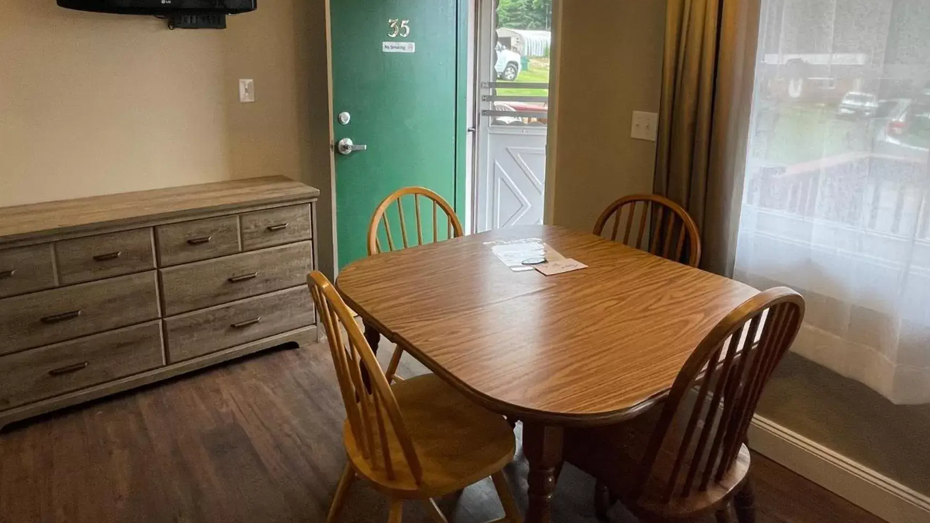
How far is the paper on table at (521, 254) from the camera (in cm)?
202.0
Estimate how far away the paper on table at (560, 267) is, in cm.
187.4
